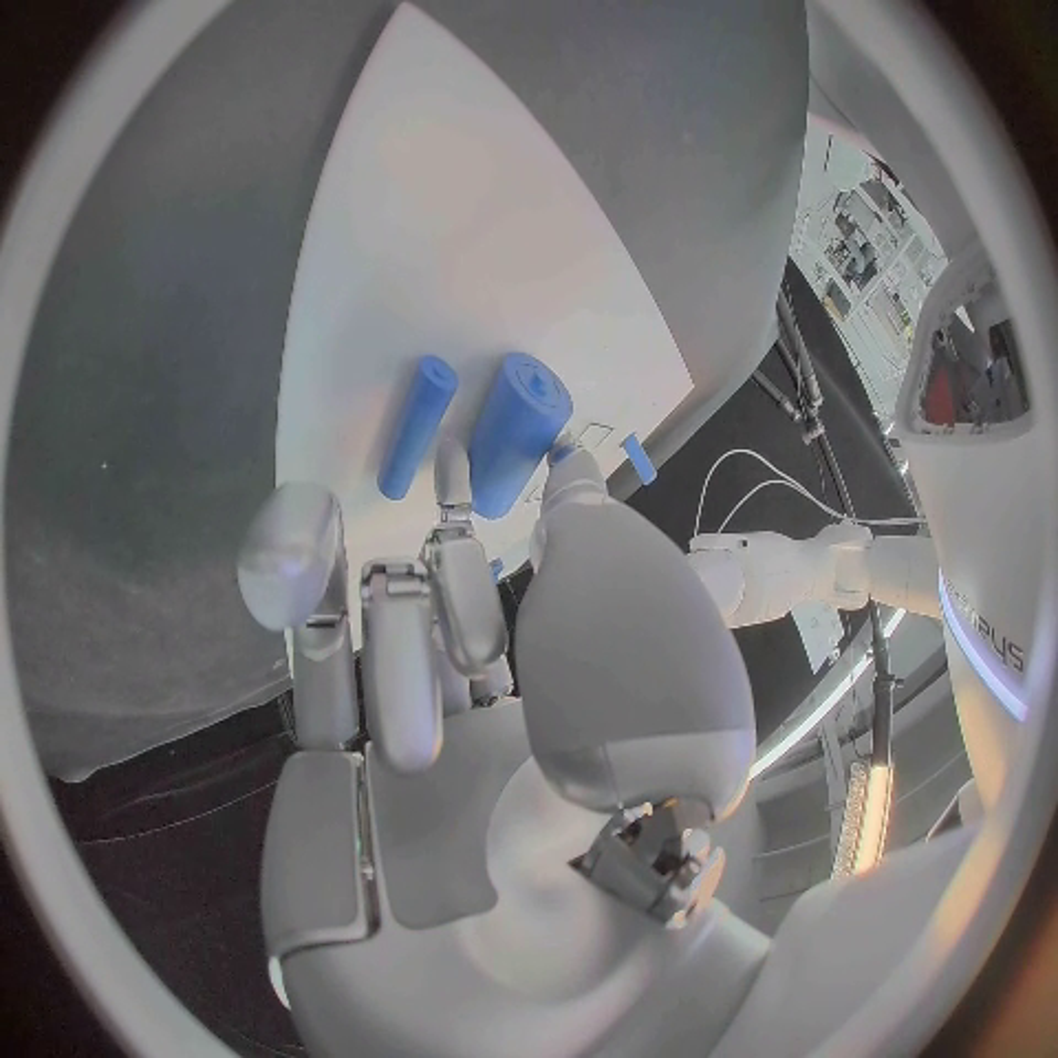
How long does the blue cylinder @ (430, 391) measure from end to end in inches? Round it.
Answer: 2in
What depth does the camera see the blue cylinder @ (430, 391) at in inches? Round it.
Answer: 4in
